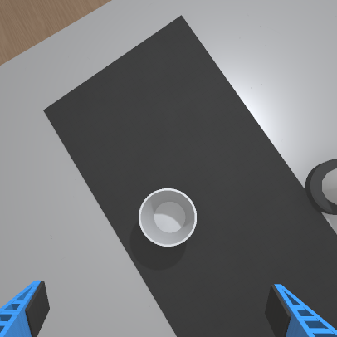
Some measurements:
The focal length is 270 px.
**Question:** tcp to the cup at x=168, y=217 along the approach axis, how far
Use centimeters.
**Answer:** Roughly 33cm.

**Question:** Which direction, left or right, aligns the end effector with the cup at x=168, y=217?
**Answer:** Right.

